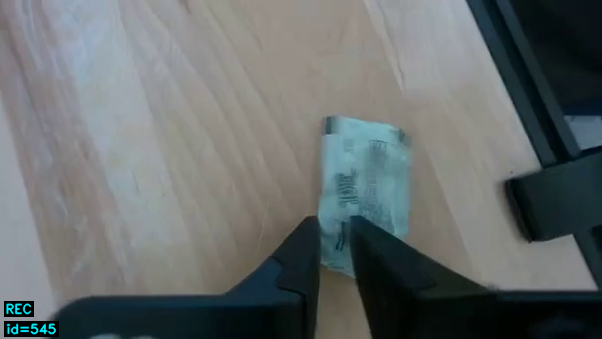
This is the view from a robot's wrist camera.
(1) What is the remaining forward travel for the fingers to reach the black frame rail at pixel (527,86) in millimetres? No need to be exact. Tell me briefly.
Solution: Something like 13 mm.
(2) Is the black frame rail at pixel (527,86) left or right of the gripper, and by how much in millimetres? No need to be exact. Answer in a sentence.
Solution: I'd say 68 mm to the right.
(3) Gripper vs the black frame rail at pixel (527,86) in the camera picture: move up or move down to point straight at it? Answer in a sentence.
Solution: The answer is up.
